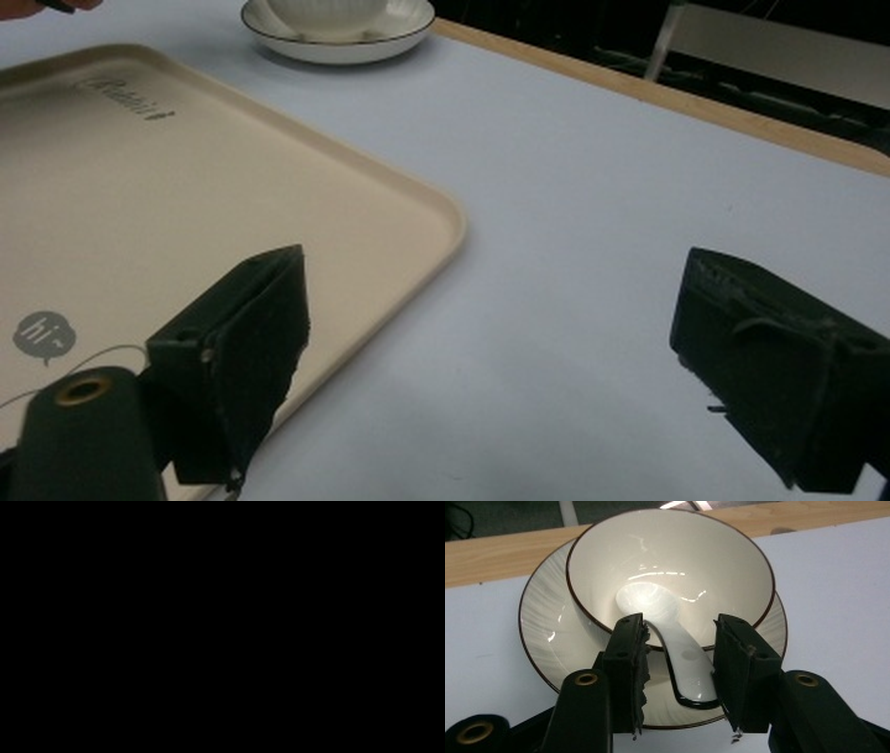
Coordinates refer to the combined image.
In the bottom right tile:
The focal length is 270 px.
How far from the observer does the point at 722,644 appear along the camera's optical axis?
0.09 metres

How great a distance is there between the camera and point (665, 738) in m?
0.16

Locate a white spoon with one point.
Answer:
(689, 665)

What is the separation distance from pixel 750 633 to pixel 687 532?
0.391 feet

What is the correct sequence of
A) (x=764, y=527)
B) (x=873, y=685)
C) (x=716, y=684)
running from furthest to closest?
1. (x=764, y=527)
2. (x=873, y=685)
3. (x=716, y=684)

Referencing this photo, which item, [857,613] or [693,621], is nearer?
[693,621]

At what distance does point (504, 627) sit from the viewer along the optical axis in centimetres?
19.4

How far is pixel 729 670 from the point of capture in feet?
0.28

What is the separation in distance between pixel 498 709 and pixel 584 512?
4.847ft

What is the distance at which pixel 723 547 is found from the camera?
0.18 meters

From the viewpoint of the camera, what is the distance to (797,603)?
246 millimetres

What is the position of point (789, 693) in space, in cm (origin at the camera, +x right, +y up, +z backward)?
(3.0, -1.6, -6.8)

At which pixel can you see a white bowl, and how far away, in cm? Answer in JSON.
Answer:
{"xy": [672, 559], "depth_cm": 19.4}

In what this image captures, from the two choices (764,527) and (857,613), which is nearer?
(857,613)

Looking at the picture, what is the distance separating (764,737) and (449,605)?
0.25 m

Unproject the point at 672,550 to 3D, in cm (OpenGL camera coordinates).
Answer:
(0.4, 5.4, -19.2)

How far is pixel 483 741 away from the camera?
0.175ft

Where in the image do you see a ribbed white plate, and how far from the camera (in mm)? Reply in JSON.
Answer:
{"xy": [547, 633], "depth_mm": 173}

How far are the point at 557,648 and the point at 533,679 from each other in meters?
0.03

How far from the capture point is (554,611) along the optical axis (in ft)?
0.61
